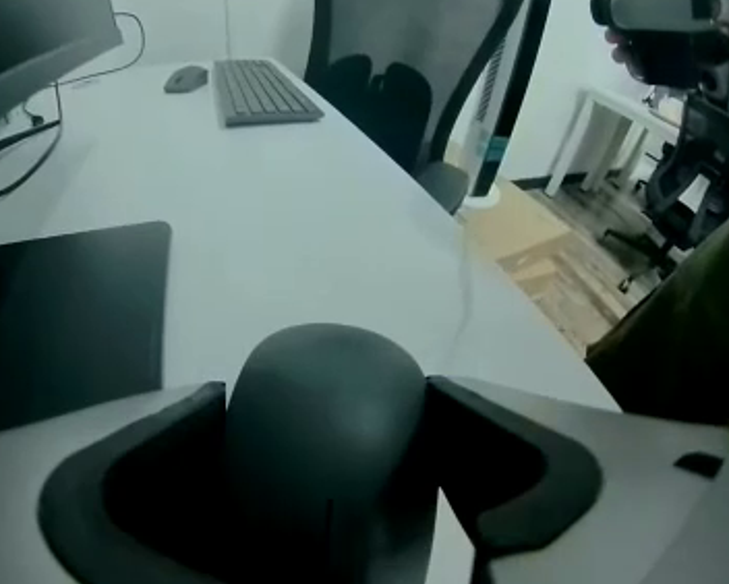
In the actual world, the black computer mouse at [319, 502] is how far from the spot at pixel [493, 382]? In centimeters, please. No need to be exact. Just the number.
12

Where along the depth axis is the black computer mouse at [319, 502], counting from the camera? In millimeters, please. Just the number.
89

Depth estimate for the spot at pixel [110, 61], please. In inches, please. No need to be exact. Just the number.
22

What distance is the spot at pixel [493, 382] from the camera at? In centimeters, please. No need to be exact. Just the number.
18

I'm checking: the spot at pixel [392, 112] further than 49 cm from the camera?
yes

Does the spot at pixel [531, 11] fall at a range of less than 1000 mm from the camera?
yes

